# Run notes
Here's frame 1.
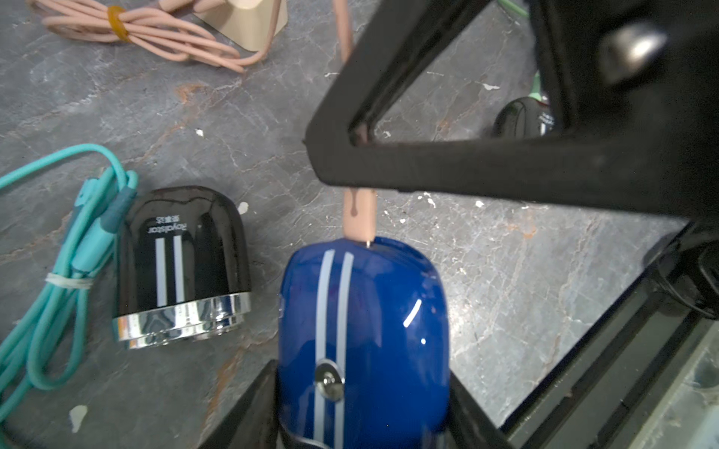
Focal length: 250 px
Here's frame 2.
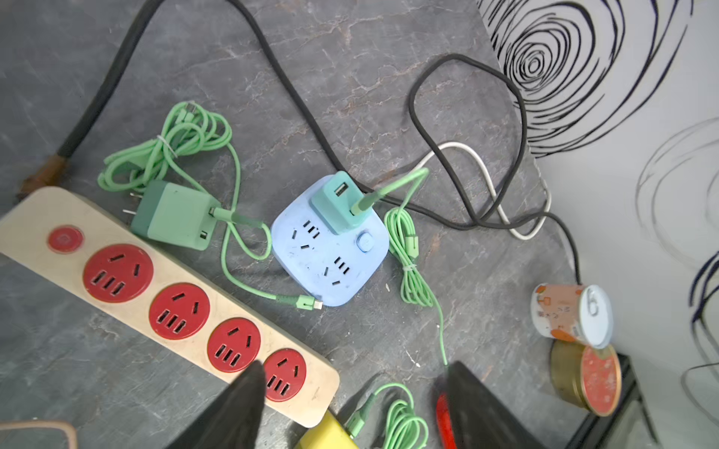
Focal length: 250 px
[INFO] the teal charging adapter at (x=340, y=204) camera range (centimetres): 19.0
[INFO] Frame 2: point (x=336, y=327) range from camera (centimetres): 25.4
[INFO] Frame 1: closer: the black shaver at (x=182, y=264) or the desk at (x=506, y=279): black shaver
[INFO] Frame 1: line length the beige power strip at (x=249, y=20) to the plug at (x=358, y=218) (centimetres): 16.2
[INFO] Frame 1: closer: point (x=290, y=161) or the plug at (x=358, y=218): plug at (x=358, y=218)
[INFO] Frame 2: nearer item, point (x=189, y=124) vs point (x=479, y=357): point (x=189, y=124)
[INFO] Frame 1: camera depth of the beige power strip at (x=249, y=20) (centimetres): 15.9
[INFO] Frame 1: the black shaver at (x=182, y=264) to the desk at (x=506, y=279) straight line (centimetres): 19.7
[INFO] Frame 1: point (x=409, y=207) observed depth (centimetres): 17.6
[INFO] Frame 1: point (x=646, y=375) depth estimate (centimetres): 18.2
